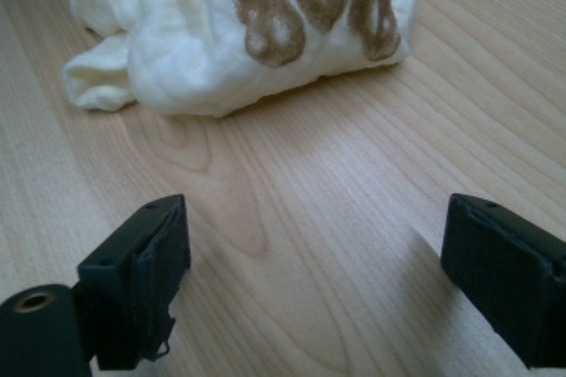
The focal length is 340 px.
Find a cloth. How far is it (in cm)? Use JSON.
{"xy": [211, 55], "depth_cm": 10.8}
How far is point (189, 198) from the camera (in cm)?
11.3
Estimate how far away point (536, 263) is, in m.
0.061
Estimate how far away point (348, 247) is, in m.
0.106
